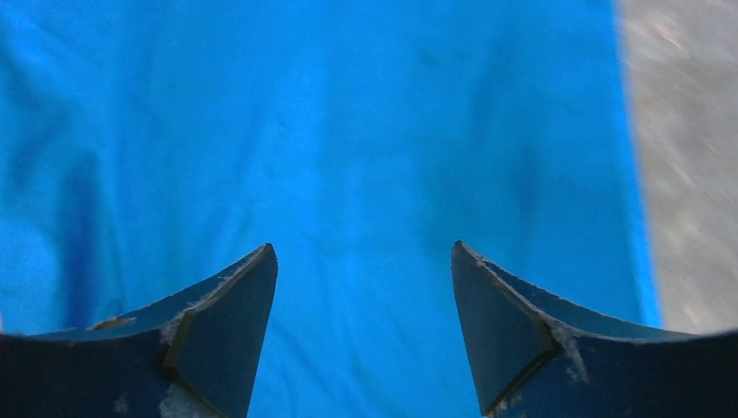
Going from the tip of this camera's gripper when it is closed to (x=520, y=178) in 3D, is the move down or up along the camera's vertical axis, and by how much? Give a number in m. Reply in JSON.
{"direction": "up", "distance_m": 0.035}

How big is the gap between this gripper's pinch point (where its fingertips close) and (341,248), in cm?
10.3

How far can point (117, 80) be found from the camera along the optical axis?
296 millimetres

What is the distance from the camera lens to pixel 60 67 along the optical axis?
1.022ft

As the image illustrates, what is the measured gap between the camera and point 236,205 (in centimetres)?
27.2

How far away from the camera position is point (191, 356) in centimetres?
7.7

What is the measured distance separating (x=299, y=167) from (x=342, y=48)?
0.270 feet

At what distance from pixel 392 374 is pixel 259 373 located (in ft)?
0.33

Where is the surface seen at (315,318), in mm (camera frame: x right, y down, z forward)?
(-35, 74, 258)

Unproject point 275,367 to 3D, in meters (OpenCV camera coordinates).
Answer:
(-0.066, 0.112, 0.269)

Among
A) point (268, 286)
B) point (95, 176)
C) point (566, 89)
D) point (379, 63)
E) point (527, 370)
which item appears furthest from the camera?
point (95, 176)

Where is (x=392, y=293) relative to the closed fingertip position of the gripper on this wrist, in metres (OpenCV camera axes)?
(0.018, 0.037, 0.093)

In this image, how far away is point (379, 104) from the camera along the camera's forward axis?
0.24m

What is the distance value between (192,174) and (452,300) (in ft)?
0.68

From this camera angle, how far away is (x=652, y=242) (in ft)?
0.66

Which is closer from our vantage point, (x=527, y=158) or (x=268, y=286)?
(x=268, y=286)

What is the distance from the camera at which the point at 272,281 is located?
0.14 meters

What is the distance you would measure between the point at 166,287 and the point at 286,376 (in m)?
0.12

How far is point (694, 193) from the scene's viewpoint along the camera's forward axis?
0.19 metres

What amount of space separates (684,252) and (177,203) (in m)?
0.33

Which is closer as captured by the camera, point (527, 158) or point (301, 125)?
point (527, 158)

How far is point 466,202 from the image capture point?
22.6 centimetres

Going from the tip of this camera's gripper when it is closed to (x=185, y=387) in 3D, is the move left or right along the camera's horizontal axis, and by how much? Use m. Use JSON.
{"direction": "left", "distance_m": 0.035}

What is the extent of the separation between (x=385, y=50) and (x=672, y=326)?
223mm

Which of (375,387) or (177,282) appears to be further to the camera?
(177,282)

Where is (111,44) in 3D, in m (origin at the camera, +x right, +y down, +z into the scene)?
(-0.202, -0.131, 0.295)

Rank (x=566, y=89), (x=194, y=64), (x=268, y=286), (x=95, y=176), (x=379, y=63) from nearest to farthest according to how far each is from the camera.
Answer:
1. (x=268, y=286)
2. (x=566, y=89)
3. (x=379, y=63)
4. (x=194, y=64)
5. (x=95, y=176)
